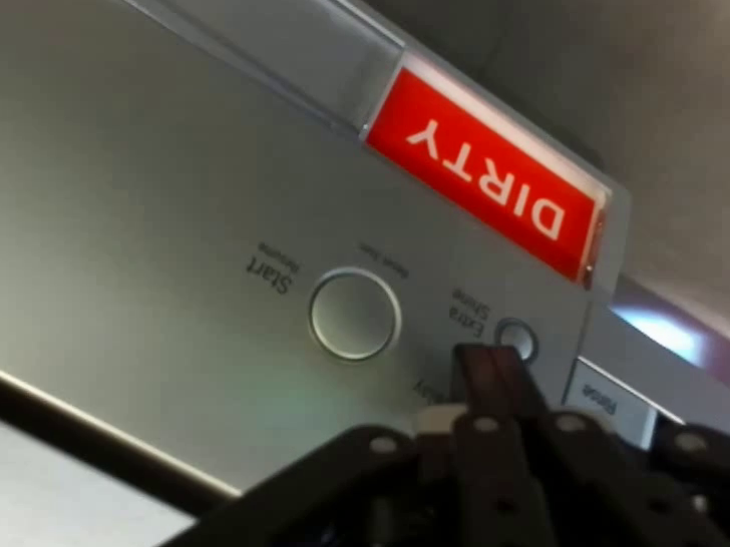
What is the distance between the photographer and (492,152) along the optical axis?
0.221 metres

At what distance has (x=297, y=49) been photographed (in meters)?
0.201

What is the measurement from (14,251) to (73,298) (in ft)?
0.049

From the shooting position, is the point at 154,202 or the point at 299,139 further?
the point at 299,139

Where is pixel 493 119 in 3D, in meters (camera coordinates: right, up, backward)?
(0.039, 0.047, -0.227)

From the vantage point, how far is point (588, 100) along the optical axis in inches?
35.03

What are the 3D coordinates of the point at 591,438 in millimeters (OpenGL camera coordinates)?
(38, -28, -123)

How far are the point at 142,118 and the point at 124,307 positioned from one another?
0.045 m

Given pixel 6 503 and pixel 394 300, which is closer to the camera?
pixel 6 503

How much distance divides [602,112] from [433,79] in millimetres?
739

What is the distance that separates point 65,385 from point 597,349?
132 mm

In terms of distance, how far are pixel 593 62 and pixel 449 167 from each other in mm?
723

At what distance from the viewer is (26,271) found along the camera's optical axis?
149mm

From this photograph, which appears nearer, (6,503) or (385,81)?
(6,503)

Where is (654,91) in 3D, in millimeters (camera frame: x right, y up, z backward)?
(336, 211, -867)

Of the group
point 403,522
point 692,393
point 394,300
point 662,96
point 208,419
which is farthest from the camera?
point 662,96

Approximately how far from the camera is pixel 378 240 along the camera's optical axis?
0.593 ft

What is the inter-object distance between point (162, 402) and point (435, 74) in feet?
0.421

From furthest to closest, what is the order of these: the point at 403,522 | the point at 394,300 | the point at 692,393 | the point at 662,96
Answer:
the point at 662,96 → the point at 692,393 → the point at 394,300 → the point at 403,522

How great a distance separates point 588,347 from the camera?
0.195m

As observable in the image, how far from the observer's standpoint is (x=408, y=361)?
0.173m

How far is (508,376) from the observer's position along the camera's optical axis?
0.487 feet

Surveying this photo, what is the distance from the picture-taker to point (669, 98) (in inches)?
34.16
